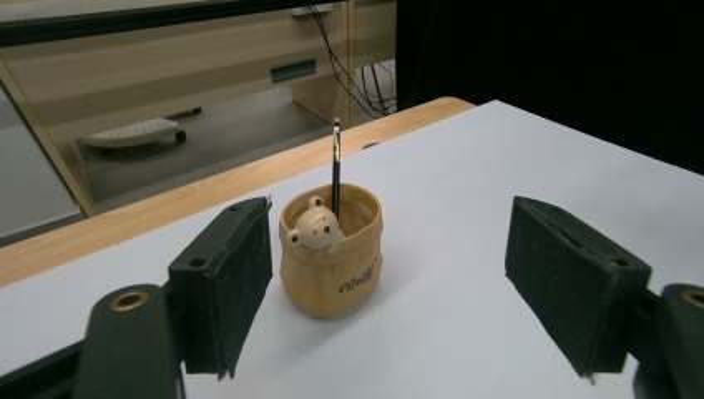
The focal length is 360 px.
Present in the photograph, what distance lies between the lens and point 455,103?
0.67 metres

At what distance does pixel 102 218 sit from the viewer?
16.50 inches

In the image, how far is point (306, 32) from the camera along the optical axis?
147.6 cm

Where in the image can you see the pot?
(331, 256)

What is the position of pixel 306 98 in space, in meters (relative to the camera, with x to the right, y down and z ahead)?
(-0.267, -0.574, 2.066)

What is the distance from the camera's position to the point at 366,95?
1.86 m

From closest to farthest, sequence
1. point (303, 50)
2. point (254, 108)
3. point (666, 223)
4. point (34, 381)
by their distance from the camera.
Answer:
point (34, 381) → point (666, 223) → point (303, 50) → point (254, 108)

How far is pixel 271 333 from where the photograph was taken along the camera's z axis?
276mm

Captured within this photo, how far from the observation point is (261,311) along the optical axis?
0.29m

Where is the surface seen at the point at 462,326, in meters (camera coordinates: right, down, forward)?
(0.084, 0.098, 0.277)

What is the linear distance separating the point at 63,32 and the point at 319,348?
93.8cm

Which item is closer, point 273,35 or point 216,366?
point 216,366

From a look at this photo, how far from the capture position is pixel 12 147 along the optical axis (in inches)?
42.02

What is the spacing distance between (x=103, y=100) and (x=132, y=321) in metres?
1.42

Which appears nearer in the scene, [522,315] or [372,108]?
[522,315]

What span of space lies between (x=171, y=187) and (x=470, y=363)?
60.10 inches

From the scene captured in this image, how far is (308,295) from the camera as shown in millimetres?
268

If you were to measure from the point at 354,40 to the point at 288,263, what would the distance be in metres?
1.55
